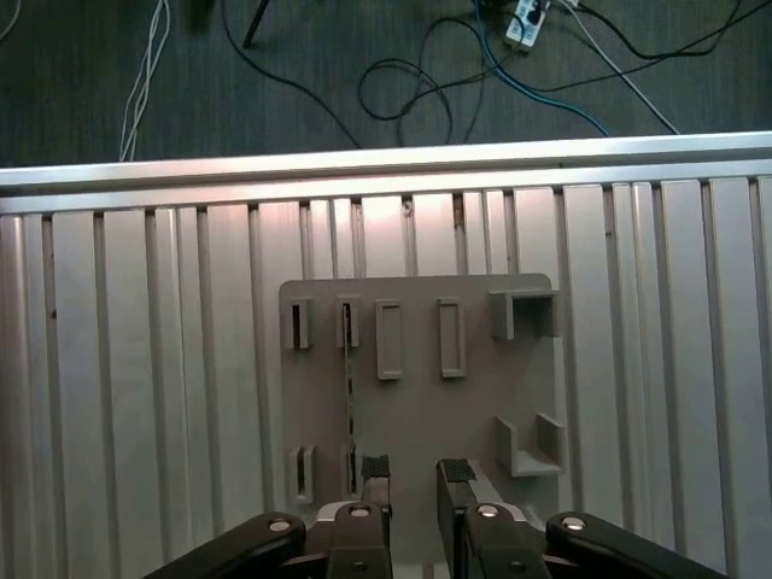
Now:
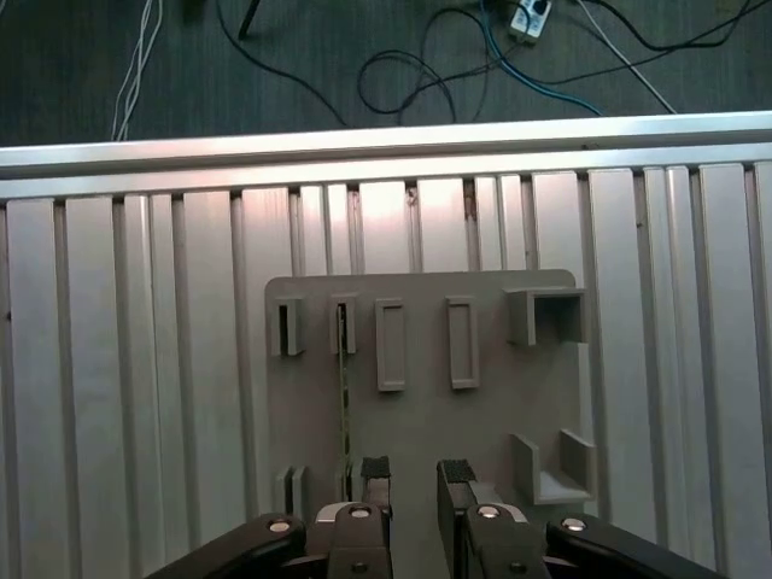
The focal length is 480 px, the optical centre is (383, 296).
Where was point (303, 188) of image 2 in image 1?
[312, 202]
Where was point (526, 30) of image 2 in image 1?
[520, 40]
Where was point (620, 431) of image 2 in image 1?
[591, 415]
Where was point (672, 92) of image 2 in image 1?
[661, 98]
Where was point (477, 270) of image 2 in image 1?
[464, 274]
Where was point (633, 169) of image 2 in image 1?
[603, 185]
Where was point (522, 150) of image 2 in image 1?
[505, 168]
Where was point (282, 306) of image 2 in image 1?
[295, 306]
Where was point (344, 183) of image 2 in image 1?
[348, 198]
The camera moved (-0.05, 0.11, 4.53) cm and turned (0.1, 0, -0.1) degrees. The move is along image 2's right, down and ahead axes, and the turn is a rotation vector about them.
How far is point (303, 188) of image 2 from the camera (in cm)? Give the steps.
Match in image 1: (312, 202)
Lens distortion: small
Corrected for the turn = (312, 202) rotated by (-0.1, 0, 0.1) degrees = (312, 203)
Disparity in y = 203 - 188 = 15 px
Pixels from centre = 203 - 296 = -93 px
Depth = (focal length · move down - pixels from centre · move ahead) / disparity = (480 · 0.11 - (-93) · 4.53) / 15 = (52.8 - (-421.29)) / 15 = 474.09 / 15 = 31.6 cm
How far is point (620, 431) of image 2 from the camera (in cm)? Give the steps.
Match in image 1: (591, 415)
Lens distortion: small
Corrected for the turn = (591, 415) rotated by (-0.1, 0, 0.1) degrees = (591, 416)
Disparity in x = 591 - 620 = -29 px
Pixels from centre = 591 - 383 = 208 px
Depth = (focal length · move right - pixels from centre · move ahead) / disparity = (480 · (-0.05) - 208 · 4.53) / (-29) = (-24 - 942.24) / (-29) = -966.24 / (-29) = 33.3 cm
